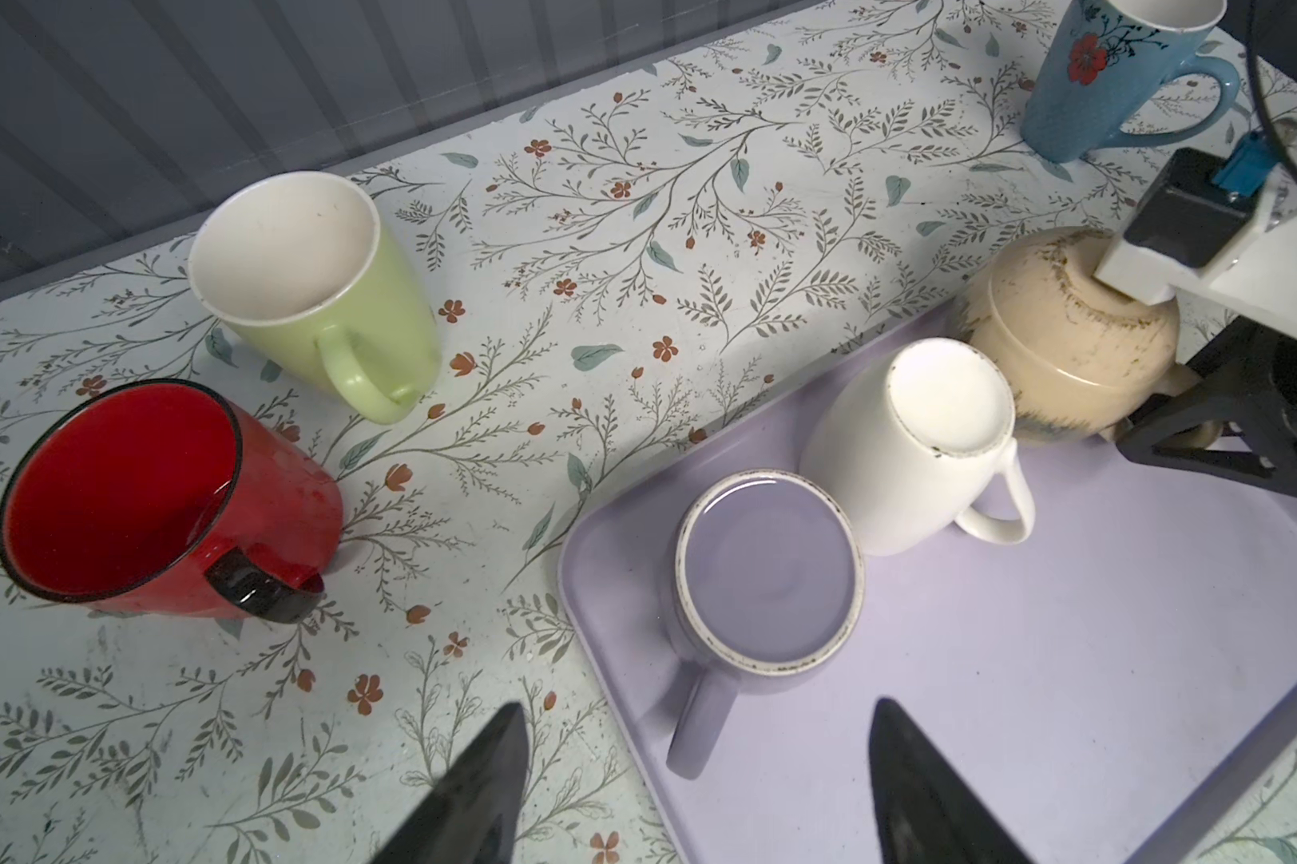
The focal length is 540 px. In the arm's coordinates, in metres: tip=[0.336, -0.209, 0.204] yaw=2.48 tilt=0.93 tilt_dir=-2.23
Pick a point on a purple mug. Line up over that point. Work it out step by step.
Purple mug: pixel (763, 598)
Where the gripper would land: (691, 724)
Gap right in the image ≈ 0.027 m
Gap up in the image ≈ 0.040 m
Image right, in the arm's axes = (cos(yaw), sin(yaw)) = (cos(2.48), sin(2.48)) = (-0.789, 0.614)
Image up, in the arm's axes = (-sin(yaw), cos(yaw)) = (-0.614, -0.789)
Move = gap right × image right + gap up × image up = 0.027 × (-0.789, 0.614) + 0.040 × (-0.614, -0.789) = (-0.046, -0.015) m
Goal = tip + move = (0.336, -0.209) + (-0.046, -0.015) = (0.290, -0.224) m
Length of the move = √((-0.046)² + (-0.015)²) = 0.048 m
Lined up before the move (within 0.02 m)? 0.048 ≥ 0.02, so no
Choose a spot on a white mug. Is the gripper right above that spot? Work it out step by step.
White mug: pixel (912, 441)
Where the gripper would land: (691, 724)
Gap right in the image ≈ 0.087 m
Gap up in the image ≈ 0.092 m
Image right, in the arm's axes = (cos(yaw), sin(yaw)) = (cos(2.48), sin(2.48)) = (-0.789, 0.614)
Image up, in the arm's axes = (-sin(yaw), cos(yaw)) = (-0.614, -0.789)
Move = gap right × image right + gap up × image up = 0.087 × (-0.789, 0.614) + 0.092 × (-0.614, -0.789) = (-0.125, -0.019) m
Goal = tip + move = (0.336, -0.209) + (-0.125, -0.019) = (0.211, -0.228) m
Length of the move = √((-0.125)² + (-0.019)²) = 0.126 m
Lined up (within 0.02 m)? 0.126 ≥ 0.02, so no
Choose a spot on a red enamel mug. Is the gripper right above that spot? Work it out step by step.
Red enamel mug: pixel (166, 509)
Where the gripper would land: (691, 724)
Gap right in the image ≈ -0.262 m
Gap up in the image ≈ 0.090 m
Image right, in the arm's axes = (cos(yaw), sin(yaw)) = (cos(2.48), sin(2.48)) = (-0.789, 0.614)
Image up, in the arm's axes = (-sin(yaw), cos(yaw)) = (-0.614, -0.789)
Move = gap right × image right + gap up × image up = -0.262 × (-0.789, 0.614) + 0.090 × (-0.614, -0.789) = (0.151, -0.232) m
Goal = tip + move = (0.336, -0.209) + (0.151, -0.232) = (0.487, -0.441) m
Length of the move = √(0.151² + (-0.232)²) = 0.277 m
Lined up (within 0.02 m)? 0.277 ≥ 0.02, so no
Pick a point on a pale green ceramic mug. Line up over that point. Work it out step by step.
Pale green ceramic mug: pixel (299, 269)
Where the gripper would land: (691, 724)
Gap right in the image ≈ -0.210 m
Gap up in the image ≈ 0.203 m
Image right, in the arm's axes = (cos(yaw), sin(yaw)) = (cos(2.48), sin(2.48)) = (-0.789, 0.614)
Image up, in the arm's axes = (-sin(yaw), cos(yaw)) = (-0.614, -0.789)
Move = gap right × image right + gap up × image up = -0.210 × (-0.789, 0.614) + 0.203 × (-0.614, -0.789) = (0.041, -0.289) m
Goal = tip + move = (0.336, -0.209) + (0.041, -0.289) = (0.377, -0.498) m
Length of the move = √(0.041² + (-0.289)²) = 0.292 m
Lined up before the move (within 0.02 m)? 0.292 ≥ 0.02, so no
